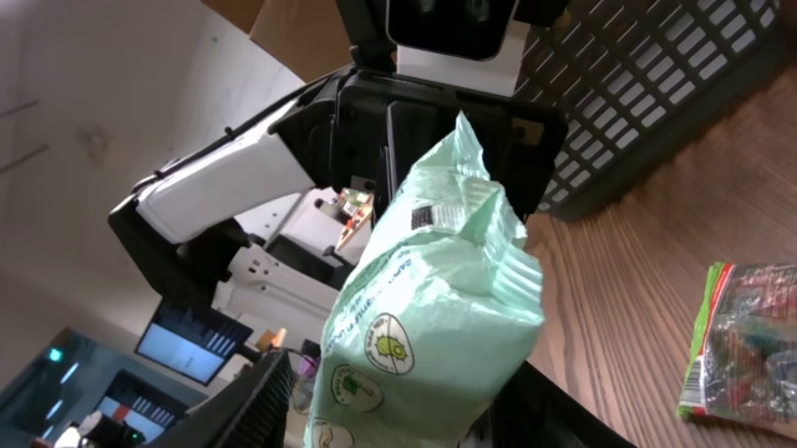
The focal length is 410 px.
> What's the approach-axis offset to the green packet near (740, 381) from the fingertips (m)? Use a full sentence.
Ignoring sideways offset, the green packet near (740, 381) is ahead of the fingertips along the tool axis by 0.143 m.
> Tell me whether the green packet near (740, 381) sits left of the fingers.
Nope
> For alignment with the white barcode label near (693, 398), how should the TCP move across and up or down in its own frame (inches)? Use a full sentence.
The gripper should go 8.9 in to the right and 7.0 in down.
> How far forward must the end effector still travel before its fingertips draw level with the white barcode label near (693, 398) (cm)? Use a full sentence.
In the pointing direction, the distance still to close between the jaws and the white barcode label near (693, 398) is 15.1 cm.
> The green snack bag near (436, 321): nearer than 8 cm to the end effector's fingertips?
Yep
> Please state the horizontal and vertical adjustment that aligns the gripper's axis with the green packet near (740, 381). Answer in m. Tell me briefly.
Shift 0.246 m to the right and 0.151 m down.
